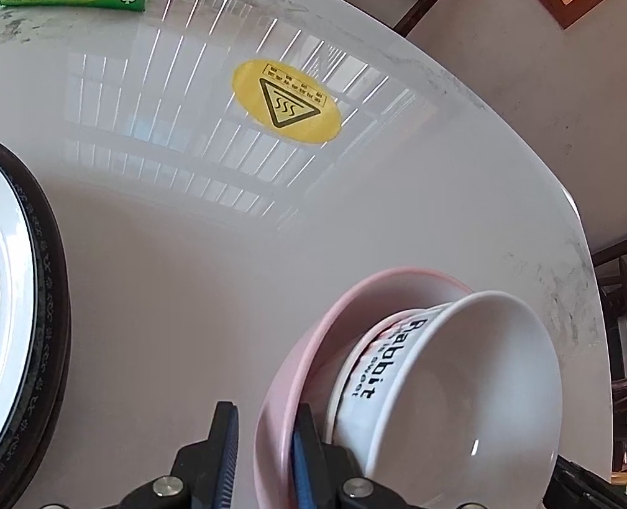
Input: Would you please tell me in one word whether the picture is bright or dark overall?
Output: Bright
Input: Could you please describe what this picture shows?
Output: A gripper with dark jaws is at a stack of pink and white bowls on a glossy, pale table that has a yellow warning sticker on it and round, dark-rimmed dishware at the left.
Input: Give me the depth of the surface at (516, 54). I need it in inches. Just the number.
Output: 40.1
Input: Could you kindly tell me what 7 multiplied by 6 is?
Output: It is 42.
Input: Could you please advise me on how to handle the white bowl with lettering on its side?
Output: Grip it gently by the rim and lift it slowly, as it may be breakable.
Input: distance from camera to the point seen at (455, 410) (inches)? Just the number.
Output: 6.2
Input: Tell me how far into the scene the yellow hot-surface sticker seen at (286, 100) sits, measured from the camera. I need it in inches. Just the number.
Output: 11.5
